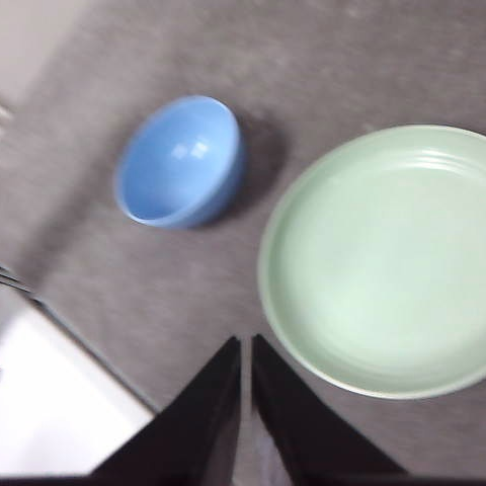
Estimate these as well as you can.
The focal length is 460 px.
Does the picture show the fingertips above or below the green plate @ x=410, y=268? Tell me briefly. The fingertips appear below the green plate @ x=410, y=268 in the picture.
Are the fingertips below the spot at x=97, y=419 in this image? No.
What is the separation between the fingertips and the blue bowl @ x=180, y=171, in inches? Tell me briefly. About 14.6 in straight-line.
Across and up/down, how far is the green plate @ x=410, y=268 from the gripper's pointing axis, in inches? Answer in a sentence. It's 4.6 in to the right and 2.5 in down in the gripper's frame.
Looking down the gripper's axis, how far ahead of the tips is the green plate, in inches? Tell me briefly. 7.5 in or so.
